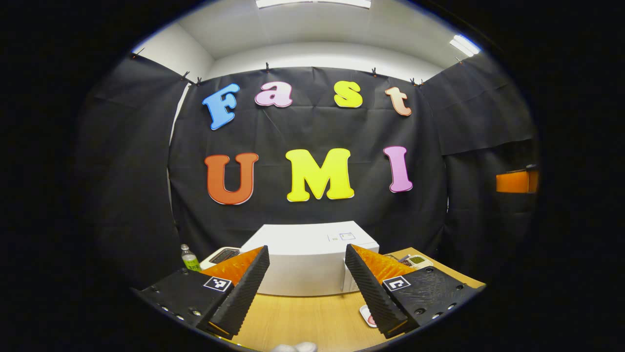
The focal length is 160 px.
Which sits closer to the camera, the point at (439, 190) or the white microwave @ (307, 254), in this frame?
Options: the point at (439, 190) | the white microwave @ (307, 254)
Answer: the white microwave @ (307, 254)
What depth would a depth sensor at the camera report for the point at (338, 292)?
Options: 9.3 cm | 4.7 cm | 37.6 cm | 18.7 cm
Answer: 37.6 cm
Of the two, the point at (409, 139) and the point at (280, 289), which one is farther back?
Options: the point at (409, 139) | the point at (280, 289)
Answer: the point at (409, 139)
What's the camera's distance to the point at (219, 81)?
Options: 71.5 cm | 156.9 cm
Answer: 71.5 cm
